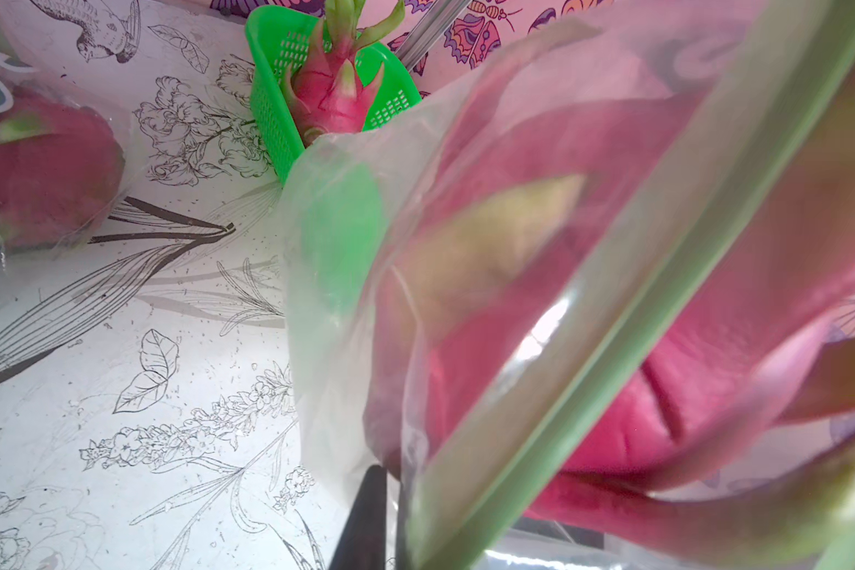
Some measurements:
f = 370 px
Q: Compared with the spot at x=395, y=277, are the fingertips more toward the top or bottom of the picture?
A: Bottom.
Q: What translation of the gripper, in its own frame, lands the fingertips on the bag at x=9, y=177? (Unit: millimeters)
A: left 237, up 38, forward 163
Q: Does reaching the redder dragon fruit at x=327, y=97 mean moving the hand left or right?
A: left
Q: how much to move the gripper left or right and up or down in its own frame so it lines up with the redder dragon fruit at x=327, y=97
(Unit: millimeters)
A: left 85, up 68
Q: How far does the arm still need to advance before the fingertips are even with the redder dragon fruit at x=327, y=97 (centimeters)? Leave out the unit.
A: 41.2
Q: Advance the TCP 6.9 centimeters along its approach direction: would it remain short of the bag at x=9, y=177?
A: Yes.
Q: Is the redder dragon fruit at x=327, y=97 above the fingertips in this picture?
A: Yes.
